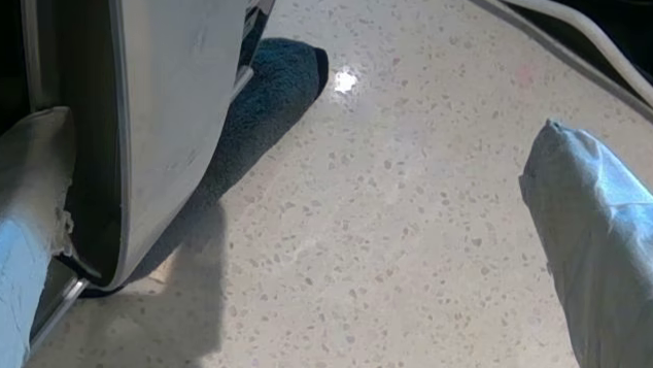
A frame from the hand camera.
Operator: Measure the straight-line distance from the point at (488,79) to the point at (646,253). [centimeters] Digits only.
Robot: 28.0
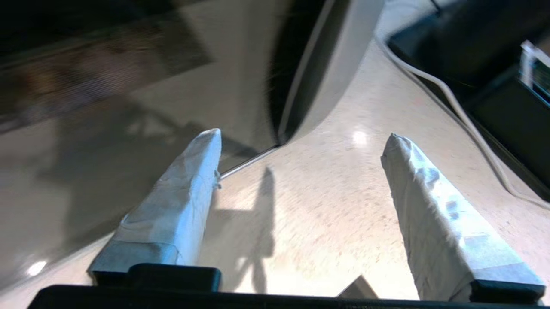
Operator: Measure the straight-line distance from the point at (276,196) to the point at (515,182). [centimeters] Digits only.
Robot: 34.3
